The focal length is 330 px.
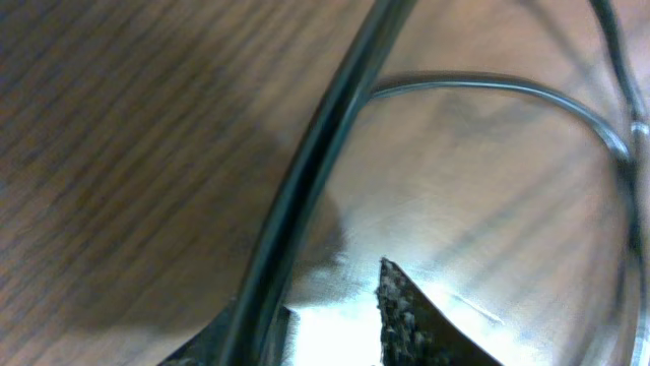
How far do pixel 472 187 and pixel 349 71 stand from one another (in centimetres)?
6.0

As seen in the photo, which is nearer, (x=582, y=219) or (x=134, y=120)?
(x=134, y=120)

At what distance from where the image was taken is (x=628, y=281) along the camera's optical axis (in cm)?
13.6

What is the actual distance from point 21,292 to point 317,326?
0.285 ft

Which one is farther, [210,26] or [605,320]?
[605,320]

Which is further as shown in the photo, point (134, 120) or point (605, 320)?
point (605, 320)

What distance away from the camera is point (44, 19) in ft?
0.287

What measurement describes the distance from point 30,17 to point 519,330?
0.189 meters

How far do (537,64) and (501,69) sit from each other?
15 mm

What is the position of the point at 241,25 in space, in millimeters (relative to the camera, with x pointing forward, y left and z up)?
(97, 24, 46)

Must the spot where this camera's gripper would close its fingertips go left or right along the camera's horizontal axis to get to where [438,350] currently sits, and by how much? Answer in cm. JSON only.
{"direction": "right", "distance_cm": 2.1}

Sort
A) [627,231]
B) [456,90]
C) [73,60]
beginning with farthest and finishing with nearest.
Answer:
[627,231] → [456,90] → [73,60]

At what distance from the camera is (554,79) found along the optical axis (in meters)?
0.120

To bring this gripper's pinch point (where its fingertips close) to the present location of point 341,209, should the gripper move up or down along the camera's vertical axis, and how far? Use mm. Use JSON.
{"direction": "up", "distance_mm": 26}

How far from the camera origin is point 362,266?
11.2cm

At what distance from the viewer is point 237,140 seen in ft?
0.329

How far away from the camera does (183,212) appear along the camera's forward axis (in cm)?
9.9

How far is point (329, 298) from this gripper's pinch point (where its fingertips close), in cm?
1.7

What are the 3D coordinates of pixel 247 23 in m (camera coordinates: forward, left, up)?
(0.098, 0.022, 0.047)

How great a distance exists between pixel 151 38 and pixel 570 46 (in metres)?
0.142

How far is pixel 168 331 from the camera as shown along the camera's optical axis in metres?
0.101

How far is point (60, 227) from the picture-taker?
9.2 cm

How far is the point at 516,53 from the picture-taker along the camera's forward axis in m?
0.116

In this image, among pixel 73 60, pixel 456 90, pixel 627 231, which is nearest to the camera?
pixel 73 60

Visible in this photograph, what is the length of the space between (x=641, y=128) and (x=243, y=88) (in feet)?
0.504

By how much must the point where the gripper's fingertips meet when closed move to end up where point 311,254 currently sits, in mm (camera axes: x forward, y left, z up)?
(13, 3, 11)

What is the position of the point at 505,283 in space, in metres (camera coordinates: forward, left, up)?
(0.124, -0.069, -0.038)
